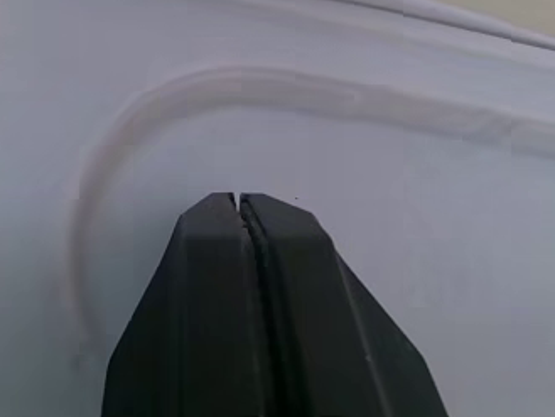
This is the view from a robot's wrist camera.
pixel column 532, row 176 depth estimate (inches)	5
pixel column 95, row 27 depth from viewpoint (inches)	4
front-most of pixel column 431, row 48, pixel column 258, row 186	pixel column 258, row 186
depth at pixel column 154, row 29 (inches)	4
